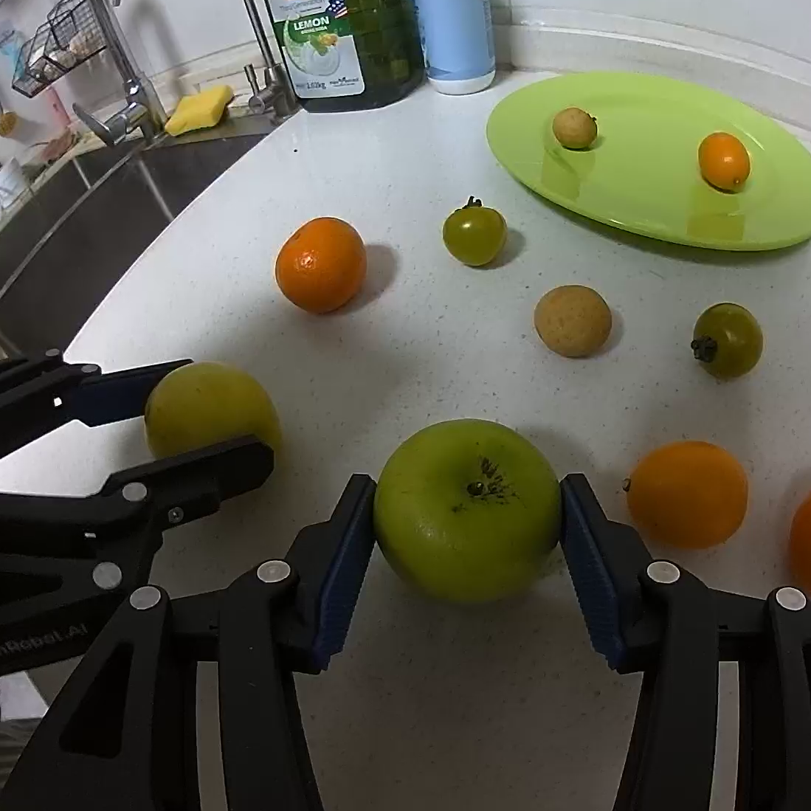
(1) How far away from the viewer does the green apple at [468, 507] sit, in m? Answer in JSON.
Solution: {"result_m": 0.096}
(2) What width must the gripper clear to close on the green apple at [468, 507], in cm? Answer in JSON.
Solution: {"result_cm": 4.3}
